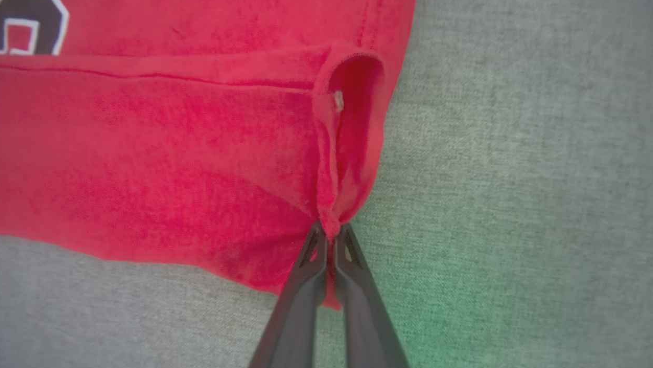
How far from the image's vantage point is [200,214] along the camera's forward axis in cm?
10.1

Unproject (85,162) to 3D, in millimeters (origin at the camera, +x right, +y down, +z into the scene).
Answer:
(-98, -9, 102)

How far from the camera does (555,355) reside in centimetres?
9.6

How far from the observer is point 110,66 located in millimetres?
98

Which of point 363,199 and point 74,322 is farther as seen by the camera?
point 74,322

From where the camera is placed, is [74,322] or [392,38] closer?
[392,38]

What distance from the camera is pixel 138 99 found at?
0.098 meters

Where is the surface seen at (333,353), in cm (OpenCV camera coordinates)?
(0.3, 7.0, 10.6)

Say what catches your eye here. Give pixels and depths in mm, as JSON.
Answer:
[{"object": "puckered hem", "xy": [349, 125], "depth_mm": 93}]

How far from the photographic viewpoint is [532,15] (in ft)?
0.311

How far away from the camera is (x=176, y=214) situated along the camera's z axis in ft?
0.335

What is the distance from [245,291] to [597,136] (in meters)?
0.150

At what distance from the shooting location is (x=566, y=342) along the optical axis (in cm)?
9.6

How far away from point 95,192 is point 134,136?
3.0 cm

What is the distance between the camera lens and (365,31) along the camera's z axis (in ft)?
0.299

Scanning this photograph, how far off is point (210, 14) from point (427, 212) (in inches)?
4.45

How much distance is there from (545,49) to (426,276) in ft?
0.323
